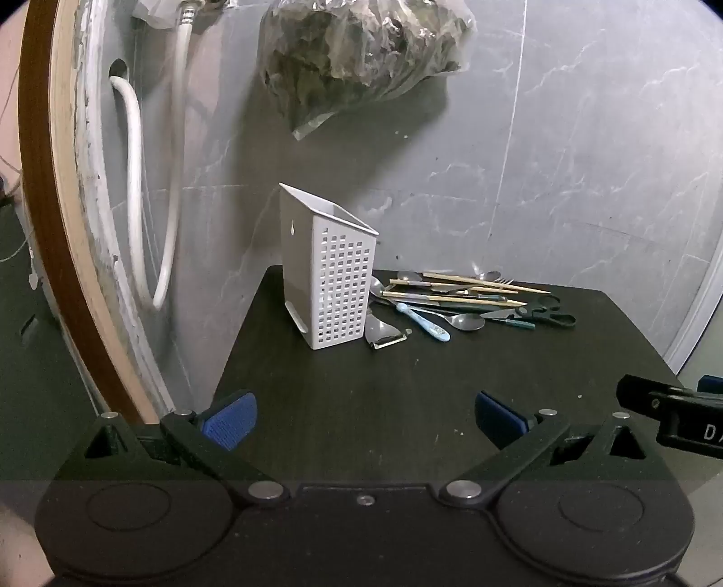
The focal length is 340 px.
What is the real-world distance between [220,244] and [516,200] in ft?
1.70

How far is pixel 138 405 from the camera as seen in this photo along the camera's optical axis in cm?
57.8

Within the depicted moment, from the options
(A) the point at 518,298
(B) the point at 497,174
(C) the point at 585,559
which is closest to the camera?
(C) the point at 585,559

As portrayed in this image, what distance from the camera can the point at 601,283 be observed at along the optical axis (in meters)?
0.61

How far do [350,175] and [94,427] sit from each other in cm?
49.1

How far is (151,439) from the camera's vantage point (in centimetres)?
7.9

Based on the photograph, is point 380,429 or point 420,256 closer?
point 380,429

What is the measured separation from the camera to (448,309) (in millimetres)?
497

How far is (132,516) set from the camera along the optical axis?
0.04 meters

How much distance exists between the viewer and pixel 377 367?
384 millimetres

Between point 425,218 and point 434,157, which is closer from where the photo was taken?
point 434,157

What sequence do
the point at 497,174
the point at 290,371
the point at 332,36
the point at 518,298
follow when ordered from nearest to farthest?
the point at 332,36
the point at 290,371
the point at 497,174
the point at 518,298

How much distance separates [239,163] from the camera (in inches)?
18.60

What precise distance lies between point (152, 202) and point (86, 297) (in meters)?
0.20

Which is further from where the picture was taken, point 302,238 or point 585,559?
point 302,238

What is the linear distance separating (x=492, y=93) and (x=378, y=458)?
1.703 ft

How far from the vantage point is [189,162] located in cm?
46.2

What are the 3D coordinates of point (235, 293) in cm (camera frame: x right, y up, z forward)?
(-24.5, 3.1, 60.5)

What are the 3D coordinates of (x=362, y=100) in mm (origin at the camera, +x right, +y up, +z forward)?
(-4, 237, 330)

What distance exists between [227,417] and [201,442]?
3.5 cm

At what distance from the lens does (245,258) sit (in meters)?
0.57

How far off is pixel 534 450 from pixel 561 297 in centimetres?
60.7

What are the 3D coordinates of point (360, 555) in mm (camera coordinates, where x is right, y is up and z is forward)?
(-1, -38, 42)
